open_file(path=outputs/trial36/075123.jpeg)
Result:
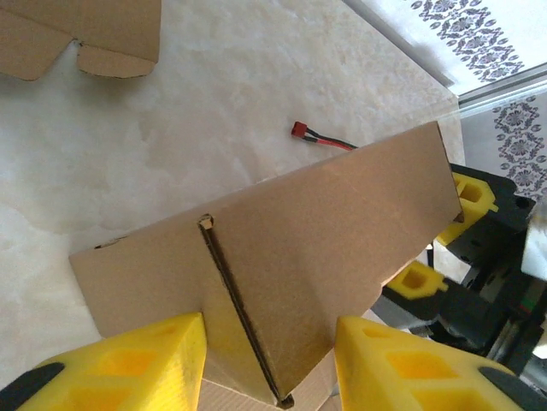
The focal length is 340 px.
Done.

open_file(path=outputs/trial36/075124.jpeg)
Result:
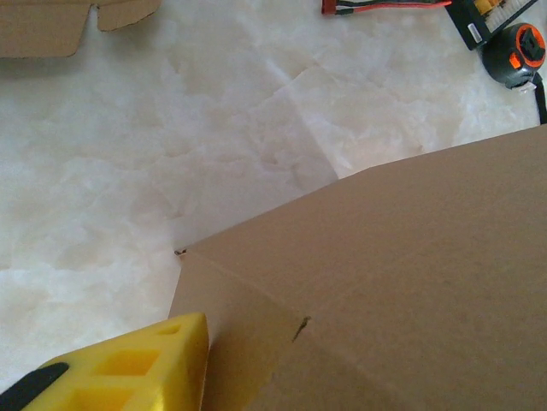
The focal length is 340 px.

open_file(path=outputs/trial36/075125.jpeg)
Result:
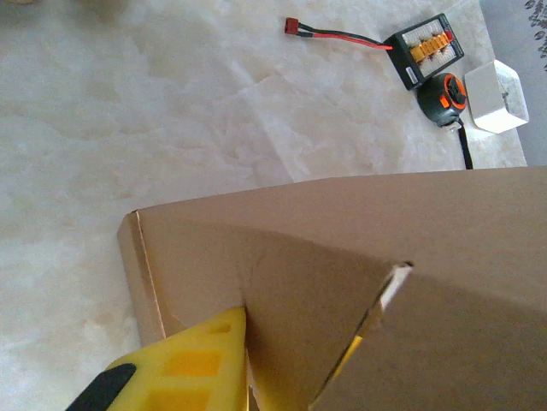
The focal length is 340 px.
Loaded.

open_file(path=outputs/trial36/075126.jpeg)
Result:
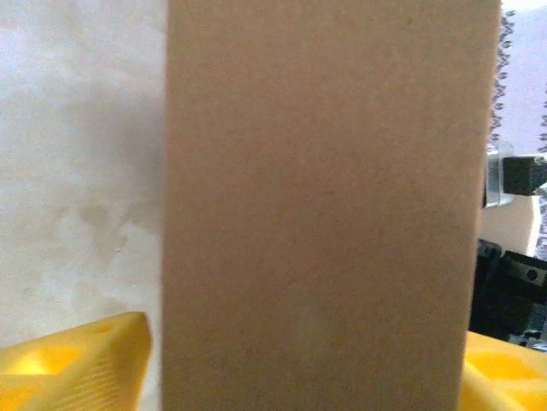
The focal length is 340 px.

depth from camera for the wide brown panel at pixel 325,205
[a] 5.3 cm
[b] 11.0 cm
a
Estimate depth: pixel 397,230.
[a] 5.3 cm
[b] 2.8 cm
a
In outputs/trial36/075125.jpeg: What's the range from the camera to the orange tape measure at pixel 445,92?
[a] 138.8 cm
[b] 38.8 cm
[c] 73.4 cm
b
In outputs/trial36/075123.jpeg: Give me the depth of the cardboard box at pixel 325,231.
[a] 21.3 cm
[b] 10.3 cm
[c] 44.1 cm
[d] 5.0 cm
b
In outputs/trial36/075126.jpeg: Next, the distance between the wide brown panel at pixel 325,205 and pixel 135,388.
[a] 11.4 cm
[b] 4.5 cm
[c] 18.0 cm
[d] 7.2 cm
d
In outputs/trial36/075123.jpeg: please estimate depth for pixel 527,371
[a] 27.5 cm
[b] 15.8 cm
b
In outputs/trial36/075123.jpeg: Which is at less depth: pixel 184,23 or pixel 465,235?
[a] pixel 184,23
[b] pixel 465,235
b
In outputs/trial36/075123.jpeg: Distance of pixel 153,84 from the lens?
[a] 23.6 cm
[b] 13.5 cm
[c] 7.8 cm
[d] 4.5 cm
a
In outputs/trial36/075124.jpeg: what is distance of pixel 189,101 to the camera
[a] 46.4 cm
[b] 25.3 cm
b
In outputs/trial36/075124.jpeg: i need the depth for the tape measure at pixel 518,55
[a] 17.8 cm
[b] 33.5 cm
b
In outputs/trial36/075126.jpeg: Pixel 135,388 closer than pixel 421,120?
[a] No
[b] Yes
a
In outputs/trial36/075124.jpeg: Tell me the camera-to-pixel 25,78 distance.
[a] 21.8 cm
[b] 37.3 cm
a
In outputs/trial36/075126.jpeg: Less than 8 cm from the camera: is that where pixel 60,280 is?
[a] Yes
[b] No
b
